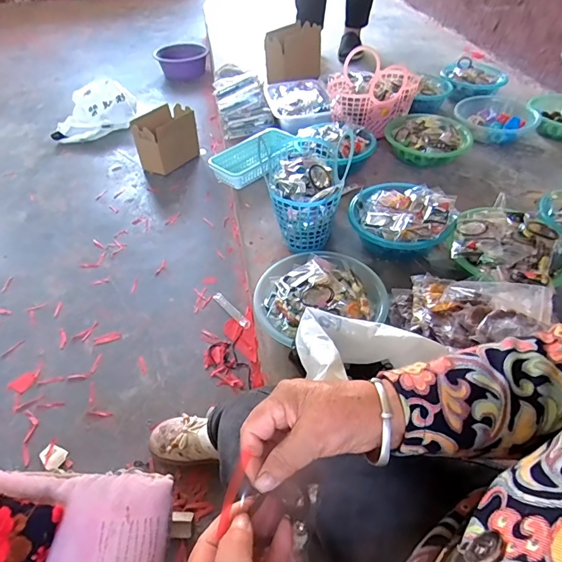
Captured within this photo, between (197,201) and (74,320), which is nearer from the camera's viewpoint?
(74,320)

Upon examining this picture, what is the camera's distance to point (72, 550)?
0.47 meters

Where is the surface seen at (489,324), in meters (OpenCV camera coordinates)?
(0.325, 0.068, 0.637)

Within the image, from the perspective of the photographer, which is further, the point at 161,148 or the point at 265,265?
the point at 161,148

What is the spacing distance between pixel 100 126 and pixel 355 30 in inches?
49.91

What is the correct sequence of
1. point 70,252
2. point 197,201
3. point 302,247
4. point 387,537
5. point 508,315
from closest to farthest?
point 387,537 → point 508,315 → point 302,247 → point 70,252 → point 197,201

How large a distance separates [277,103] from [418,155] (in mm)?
561

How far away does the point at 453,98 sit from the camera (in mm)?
1458

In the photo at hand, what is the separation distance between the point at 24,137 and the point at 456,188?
71.02 inches

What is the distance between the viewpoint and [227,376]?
942 millimetres

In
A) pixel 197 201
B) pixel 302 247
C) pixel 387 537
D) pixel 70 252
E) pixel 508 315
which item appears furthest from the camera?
pixel 197 201

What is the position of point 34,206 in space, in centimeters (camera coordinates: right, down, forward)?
(-87.1, -26.4, 144.5)

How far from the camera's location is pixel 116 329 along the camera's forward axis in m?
1.04

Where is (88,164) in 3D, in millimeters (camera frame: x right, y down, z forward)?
(-783, -474, 1667)

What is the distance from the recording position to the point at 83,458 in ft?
2.70

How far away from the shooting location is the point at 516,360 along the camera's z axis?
331 mm

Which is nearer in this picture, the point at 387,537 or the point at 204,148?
the point at 387,537

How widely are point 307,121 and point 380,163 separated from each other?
0.28 meters

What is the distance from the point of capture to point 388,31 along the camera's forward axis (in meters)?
2.43

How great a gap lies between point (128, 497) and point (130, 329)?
592mm

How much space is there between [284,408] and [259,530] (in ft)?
0.31

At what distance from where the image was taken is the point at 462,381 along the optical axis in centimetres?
31.7

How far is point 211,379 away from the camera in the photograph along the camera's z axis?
937 mm
